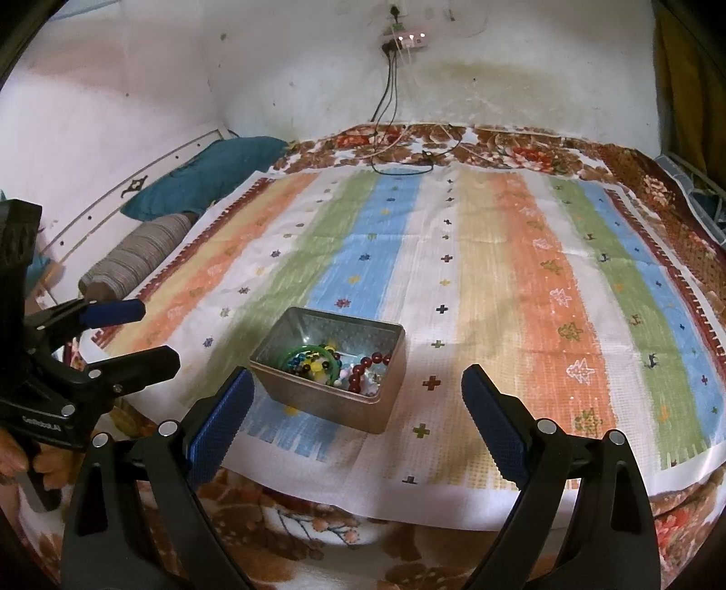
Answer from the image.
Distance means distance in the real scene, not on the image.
The distance from the spot at (x=124, y=345) to the spot at (x=423, y=326) is 551 mm.
The z-distance from the camera to the spot at (x=124, y=345) is 395 mm.
The range from the camera to the spot at (x=535, y=138) is 776 mm.
Comparing how far the spot at (x=160, y=305) and the spot at (x=423, y=326) are from the camera, the nearer is the spot at (x=423, y=326).
The straight-line distance between the spot at (x=535, y=138) and the spot at (x=442, y=258) is 815 mm.
Measured from the camera, the spot at (x=208, y=110) is 1034 mm away.
